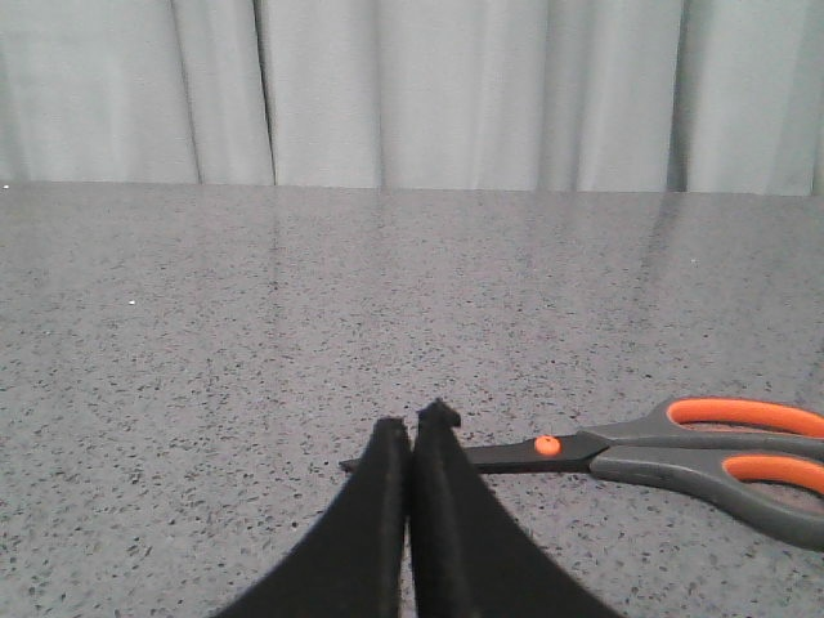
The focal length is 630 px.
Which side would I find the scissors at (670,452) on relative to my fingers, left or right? Right, that's it.
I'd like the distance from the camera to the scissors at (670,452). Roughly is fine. 10 inches or so.
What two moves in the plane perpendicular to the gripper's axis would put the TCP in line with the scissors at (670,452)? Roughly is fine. You'd move 4 inches right and 3 inches down.
